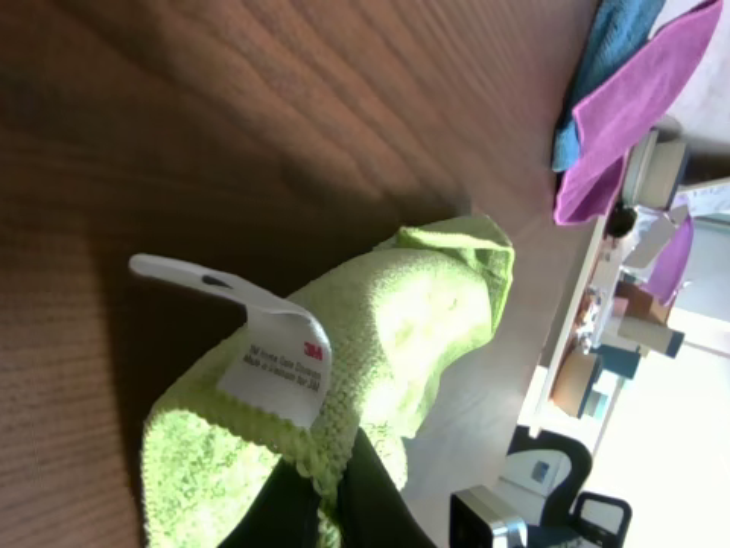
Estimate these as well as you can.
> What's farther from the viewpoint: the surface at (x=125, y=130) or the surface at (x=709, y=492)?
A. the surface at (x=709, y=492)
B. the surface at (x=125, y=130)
A
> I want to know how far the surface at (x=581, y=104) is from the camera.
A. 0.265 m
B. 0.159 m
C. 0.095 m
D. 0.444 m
D
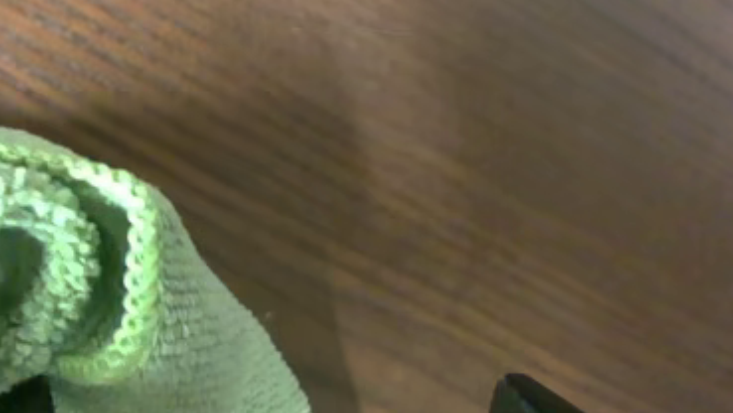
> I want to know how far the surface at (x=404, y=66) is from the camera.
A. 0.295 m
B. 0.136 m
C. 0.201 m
C
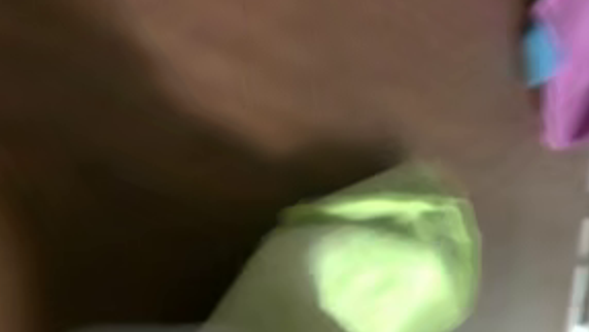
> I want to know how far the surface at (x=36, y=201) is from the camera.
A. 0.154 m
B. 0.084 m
A
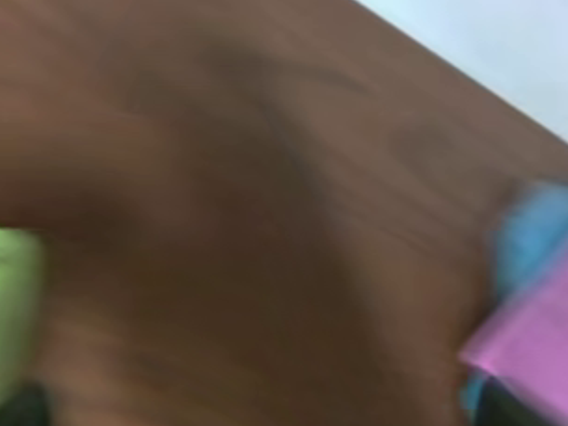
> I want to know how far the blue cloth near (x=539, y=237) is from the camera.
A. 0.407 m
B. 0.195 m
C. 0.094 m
A
